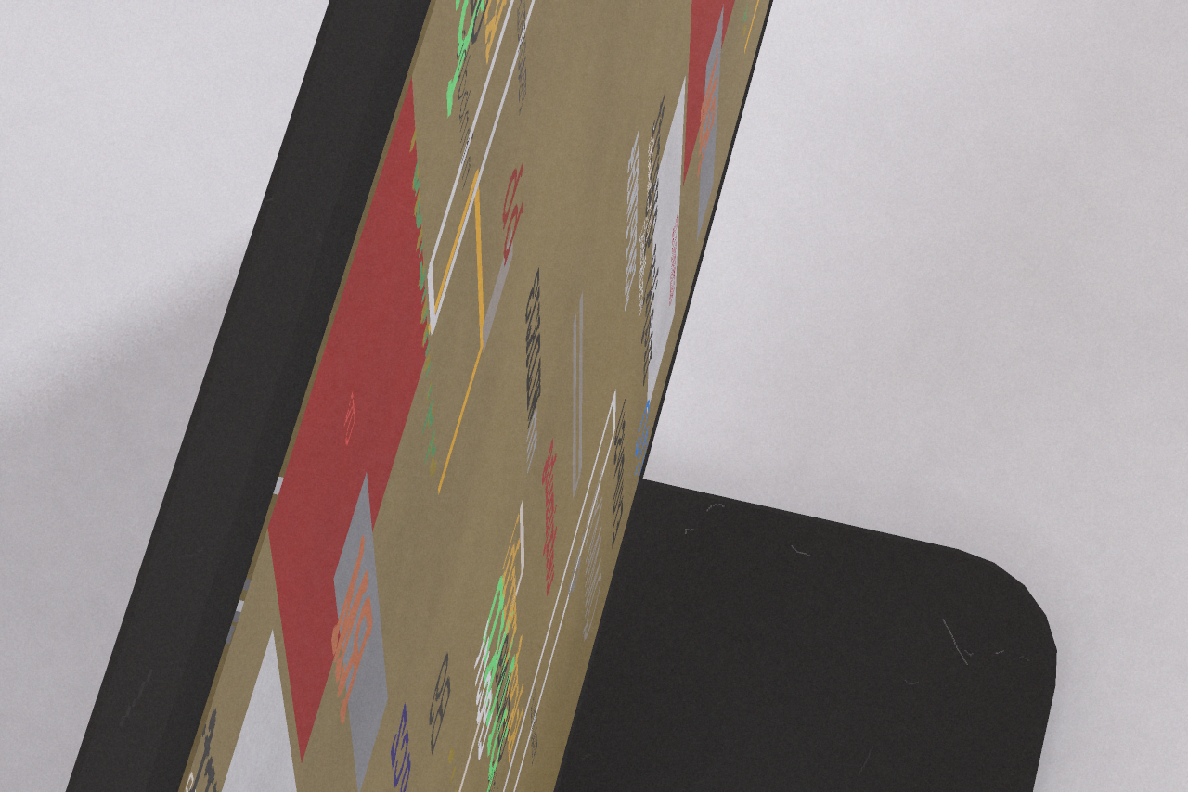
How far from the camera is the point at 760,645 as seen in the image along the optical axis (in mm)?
850

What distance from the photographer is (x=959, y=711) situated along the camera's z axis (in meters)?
0.843

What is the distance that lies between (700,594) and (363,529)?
41.5 centimetres

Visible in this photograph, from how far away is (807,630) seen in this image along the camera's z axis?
852 millimetres

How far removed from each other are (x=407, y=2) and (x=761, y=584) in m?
0.460

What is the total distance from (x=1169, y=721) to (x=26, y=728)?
0.768 ft

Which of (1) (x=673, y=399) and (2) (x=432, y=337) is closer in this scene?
(2) (x=432, y=337)

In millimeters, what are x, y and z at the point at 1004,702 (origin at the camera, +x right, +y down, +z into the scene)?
(83, 62, 844)

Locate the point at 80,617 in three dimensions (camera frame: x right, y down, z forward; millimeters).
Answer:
(-107, 46, 863)

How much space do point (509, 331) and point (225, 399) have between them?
14.1 centimetres

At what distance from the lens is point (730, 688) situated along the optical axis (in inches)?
33.28

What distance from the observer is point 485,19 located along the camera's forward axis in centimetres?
45.0

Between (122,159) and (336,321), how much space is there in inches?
20.63

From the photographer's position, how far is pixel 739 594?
33.68 inches

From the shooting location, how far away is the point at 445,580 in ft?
1.692

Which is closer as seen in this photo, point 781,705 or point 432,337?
point 432,337

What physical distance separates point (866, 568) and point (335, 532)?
441mm

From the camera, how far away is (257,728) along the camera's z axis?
40.6 centimetres

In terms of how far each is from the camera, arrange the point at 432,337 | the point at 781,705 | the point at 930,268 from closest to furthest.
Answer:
the point at 432,337 < the point at 781,705 < the point at 930,268

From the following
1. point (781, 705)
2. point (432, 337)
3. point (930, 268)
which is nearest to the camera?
point (432, 337)

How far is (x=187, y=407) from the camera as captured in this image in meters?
0.887

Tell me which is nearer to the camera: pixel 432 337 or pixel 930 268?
pixel 432 337

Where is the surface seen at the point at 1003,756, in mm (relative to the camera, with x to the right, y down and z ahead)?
(83, 73, 839)
